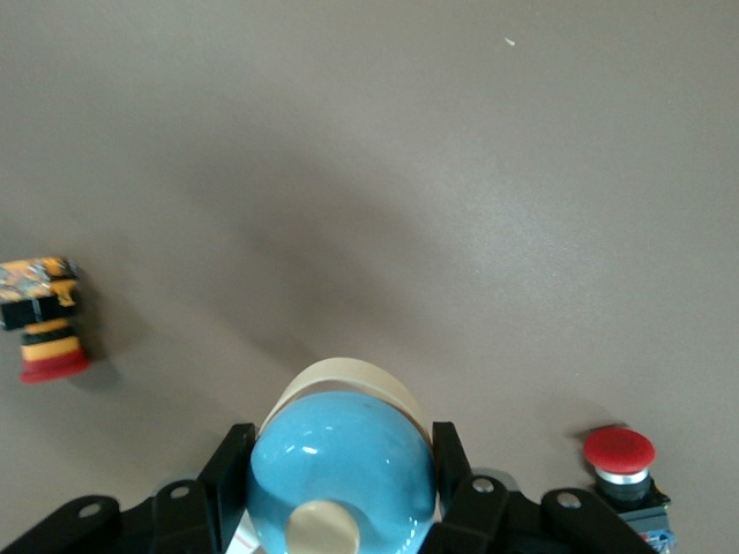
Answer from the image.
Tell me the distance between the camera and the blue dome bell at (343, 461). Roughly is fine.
12cm.

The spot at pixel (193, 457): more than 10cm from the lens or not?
Yes.

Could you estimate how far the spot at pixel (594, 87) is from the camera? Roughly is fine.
25cm.

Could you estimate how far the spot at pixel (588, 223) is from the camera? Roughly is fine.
27cm.

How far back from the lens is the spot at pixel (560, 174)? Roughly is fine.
26cm.

